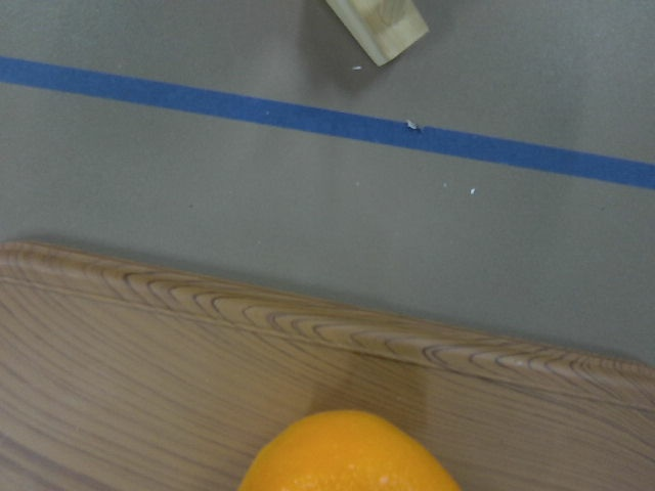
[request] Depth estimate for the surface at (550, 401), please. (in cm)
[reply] Maybe 17.8cm.
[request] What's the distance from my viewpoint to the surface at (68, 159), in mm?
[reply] Somewhere near 190mm.
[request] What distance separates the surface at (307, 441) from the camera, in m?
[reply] Its depth is about 0.137m.
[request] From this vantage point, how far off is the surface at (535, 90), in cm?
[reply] Roughly 19.1cm from the viewpoint.
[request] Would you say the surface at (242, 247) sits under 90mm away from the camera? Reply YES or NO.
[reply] NO
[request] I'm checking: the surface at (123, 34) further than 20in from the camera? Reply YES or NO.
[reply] NO
